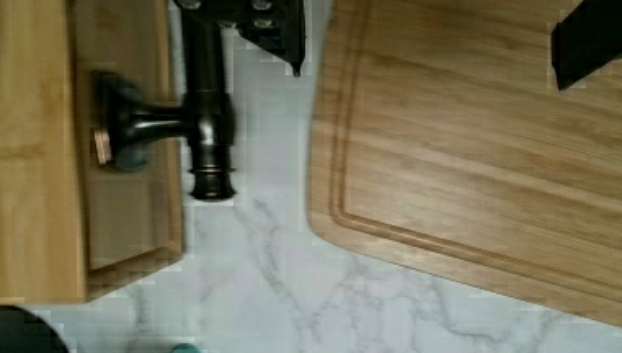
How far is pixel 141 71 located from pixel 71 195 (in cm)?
10.5

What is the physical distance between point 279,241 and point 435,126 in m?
0.13

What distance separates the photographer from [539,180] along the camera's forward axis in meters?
0.32

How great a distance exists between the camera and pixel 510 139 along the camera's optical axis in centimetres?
31.9

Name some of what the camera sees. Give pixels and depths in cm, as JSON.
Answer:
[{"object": "bar", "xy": [208, 107], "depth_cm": 26.4}]

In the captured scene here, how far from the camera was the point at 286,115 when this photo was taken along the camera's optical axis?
351 mm

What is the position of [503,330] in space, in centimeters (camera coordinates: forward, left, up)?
(33.9, -13.0, -10.4)

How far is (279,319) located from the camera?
35.8 centimetres

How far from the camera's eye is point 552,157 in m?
0.32

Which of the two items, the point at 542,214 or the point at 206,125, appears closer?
the point at 206,125

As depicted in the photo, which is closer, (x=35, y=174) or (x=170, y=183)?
(x=35, y=174)

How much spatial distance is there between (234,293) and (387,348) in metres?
0.11

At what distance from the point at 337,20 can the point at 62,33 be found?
0.17 m

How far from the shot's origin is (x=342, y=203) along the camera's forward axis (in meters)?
0.33

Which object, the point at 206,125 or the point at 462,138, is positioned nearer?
the point at 206,125

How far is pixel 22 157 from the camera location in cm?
23.2

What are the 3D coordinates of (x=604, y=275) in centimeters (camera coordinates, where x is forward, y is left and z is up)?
(31.5, -18.6, -6.3)

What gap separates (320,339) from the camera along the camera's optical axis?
355 mm
